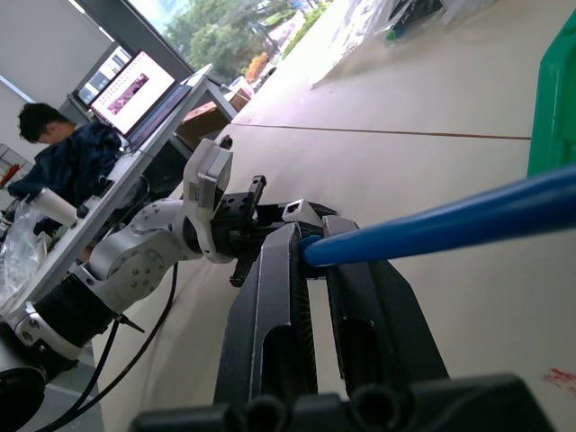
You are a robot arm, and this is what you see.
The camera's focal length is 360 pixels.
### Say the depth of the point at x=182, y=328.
It's 0.37 m away.

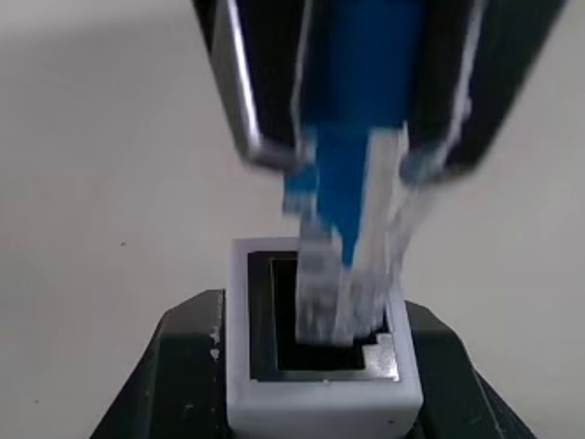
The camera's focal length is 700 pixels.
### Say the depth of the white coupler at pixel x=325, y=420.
It's 0.07 m away.

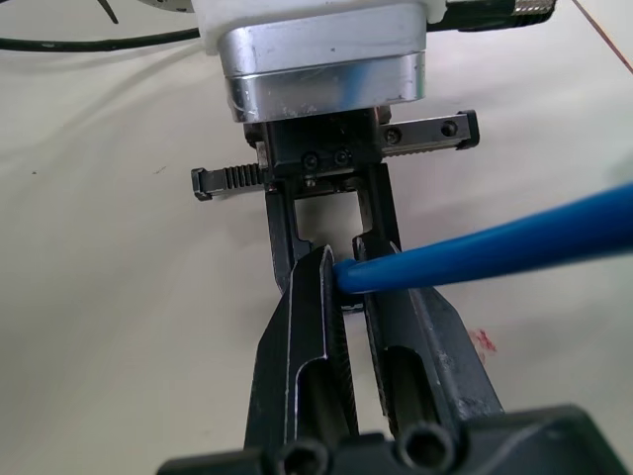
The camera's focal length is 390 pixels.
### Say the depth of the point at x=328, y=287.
It's 0.08 m away.

